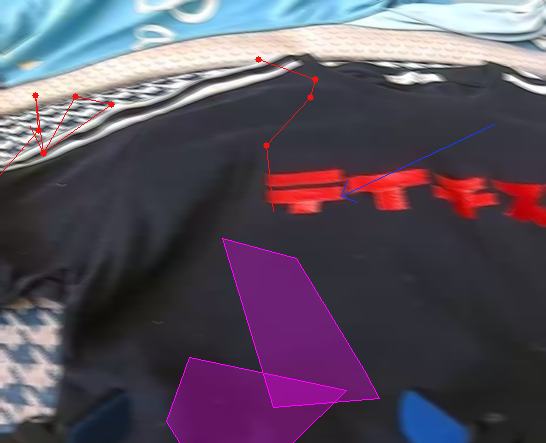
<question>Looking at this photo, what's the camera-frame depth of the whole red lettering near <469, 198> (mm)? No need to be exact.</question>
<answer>Looks like 216 mm.</answer>
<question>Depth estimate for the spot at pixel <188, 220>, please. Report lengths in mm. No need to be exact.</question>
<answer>That's 208 mm.</answer>
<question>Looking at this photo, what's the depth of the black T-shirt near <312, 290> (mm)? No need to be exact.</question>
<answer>Approximately 183 mm.</answer>
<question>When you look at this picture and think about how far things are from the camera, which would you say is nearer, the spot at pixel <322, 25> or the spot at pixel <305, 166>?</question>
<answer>The nearer one is the spot at pixel <305, 166>.</answer>
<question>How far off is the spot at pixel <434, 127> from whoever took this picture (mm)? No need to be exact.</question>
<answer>About 252 mm.</answer>
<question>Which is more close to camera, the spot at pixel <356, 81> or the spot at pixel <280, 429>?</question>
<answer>The spot at pixel <280, 429> sits closer.</answer>
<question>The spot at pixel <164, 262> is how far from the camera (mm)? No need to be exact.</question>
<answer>195 mm or so.</answer>
